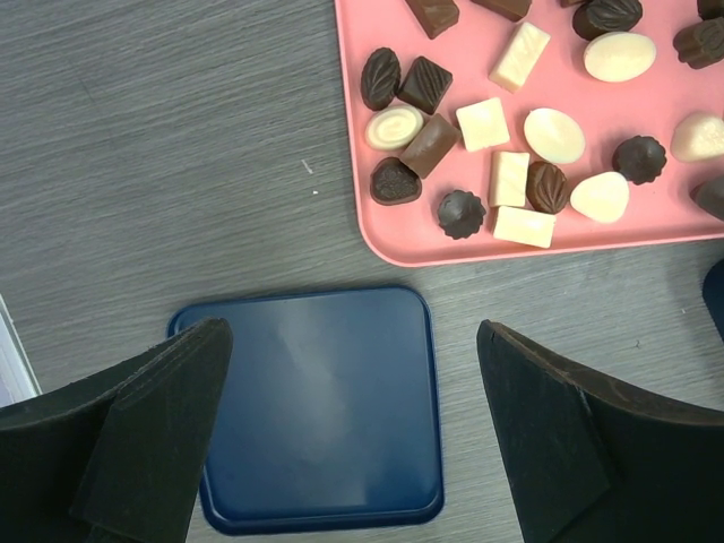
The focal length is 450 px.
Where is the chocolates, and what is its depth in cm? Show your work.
Pixel: (484, 125)
Opposite edges: (461, 131), (505, 119)
Apparent size = sqrt((505 - 461)^2 + (131 - 119)^2) = 46 px
True size ≈ 2.7 cm
Distance from the camera = focal length * true size / apparent size = 450 * 2.7 / 46 = 26.4 cm
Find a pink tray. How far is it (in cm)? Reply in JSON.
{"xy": [351, 147], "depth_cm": 27.9}
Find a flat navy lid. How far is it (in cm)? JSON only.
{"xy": [317, 408], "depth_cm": 32.6}
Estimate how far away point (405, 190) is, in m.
0.277
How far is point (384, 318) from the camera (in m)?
0.310
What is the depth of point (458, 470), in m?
0.332
